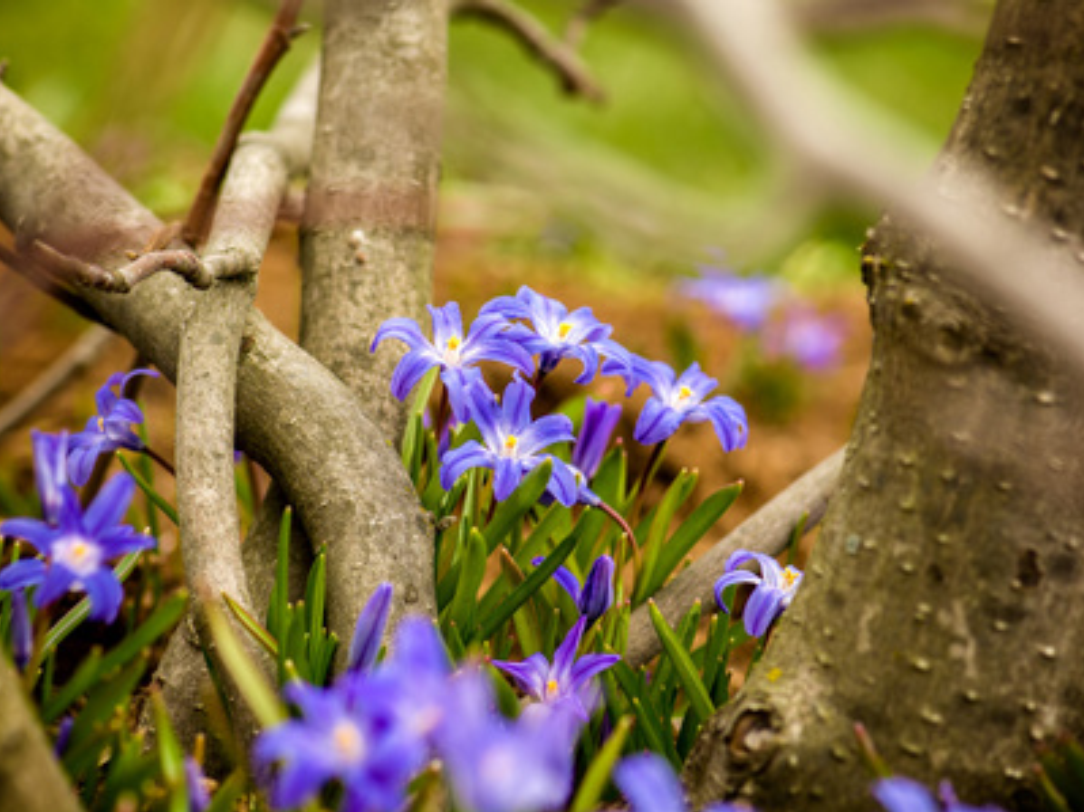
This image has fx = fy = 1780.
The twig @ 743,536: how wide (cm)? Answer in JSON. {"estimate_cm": 1.2}
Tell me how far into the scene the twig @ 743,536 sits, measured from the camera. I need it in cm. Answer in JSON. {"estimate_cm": 41.2}
